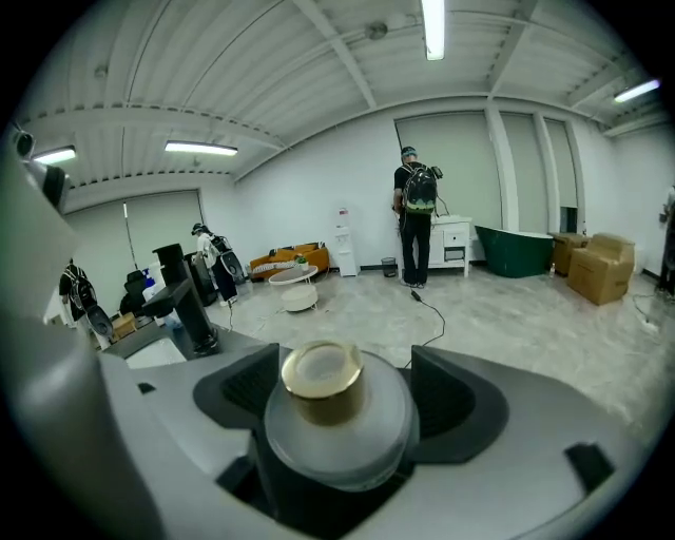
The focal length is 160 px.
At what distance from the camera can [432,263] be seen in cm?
214.2

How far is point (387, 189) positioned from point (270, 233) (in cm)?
306.1

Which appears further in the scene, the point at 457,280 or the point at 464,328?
the point at 457,280

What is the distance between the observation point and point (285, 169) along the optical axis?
318.8cm

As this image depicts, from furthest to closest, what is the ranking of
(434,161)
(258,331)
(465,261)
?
(434,161)
(465,261)
(258,331)

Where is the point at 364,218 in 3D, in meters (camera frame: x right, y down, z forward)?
(0.466, -0.979, 2.894)

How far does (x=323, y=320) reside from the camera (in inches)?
67.76

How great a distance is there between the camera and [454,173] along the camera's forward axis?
209.0cm

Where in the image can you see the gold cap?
(323, 379)

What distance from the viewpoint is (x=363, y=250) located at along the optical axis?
311.0cm

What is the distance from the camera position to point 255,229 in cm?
415.5

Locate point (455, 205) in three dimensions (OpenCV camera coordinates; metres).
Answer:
(1.976, -1.126, 2.264)

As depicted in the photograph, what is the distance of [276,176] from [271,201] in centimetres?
63.6

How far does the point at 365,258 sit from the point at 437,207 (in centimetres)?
164.2

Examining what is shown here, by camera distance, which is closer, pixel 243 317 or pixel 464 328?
pixel 464 328

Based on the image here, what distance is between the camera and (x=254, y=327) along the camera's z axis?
5.845 feet

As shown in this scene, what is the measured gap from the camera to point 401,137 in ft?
7.259

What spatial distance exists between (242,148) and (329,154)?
1980 millimetres
